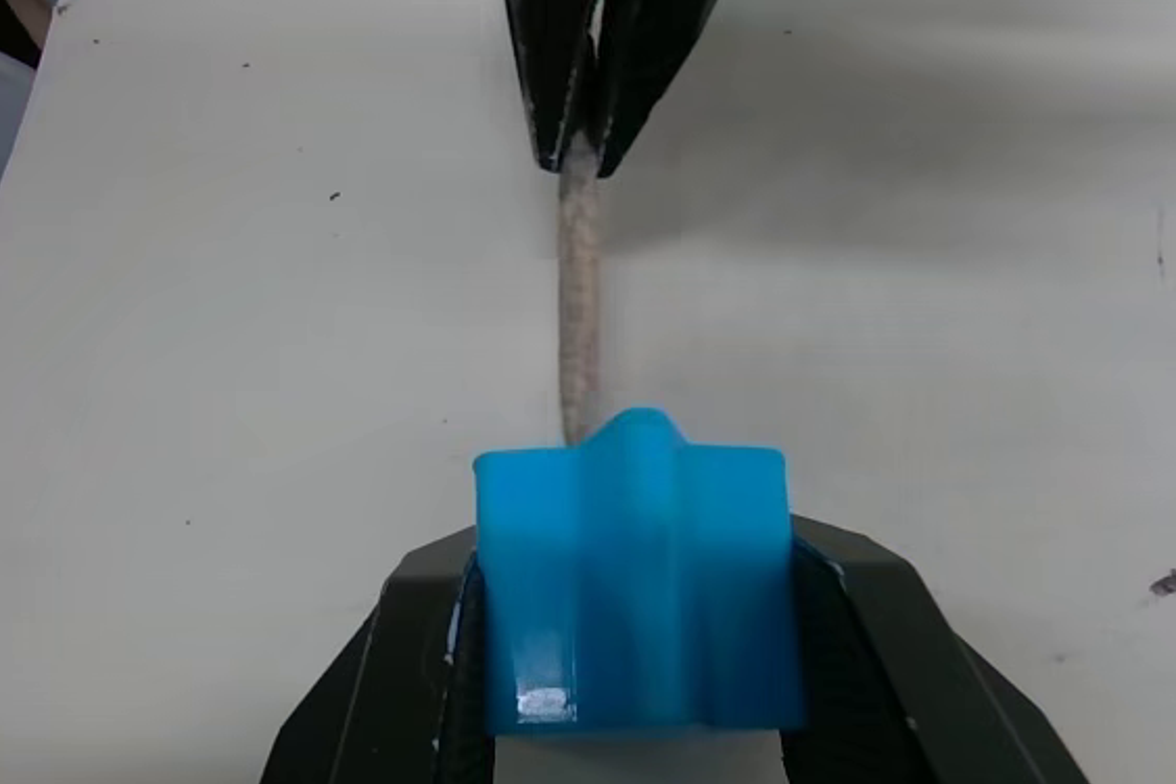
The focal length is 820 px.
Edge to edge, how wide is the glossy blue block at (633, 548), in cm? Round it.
3 cm
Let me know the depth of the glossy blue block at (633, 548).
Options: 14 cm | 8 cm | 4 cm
8 cm
